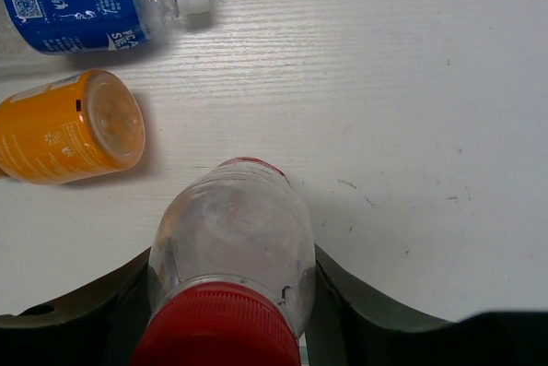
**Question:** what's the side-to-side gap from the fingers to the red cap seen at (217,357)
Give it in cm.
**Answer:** 0.1 centimetres left

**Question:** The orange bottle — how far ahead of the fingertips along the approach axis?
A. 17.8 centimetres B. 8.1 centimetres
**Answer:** B

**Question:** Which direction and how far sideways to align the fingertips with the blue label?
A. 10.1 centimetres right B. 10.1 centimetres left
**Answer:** B

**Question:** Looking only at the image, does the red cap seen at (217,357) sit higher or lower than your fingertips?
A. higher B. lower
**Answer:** B

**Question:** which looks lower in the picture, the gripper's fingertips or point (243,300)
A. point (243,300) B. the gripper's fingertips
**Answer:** A

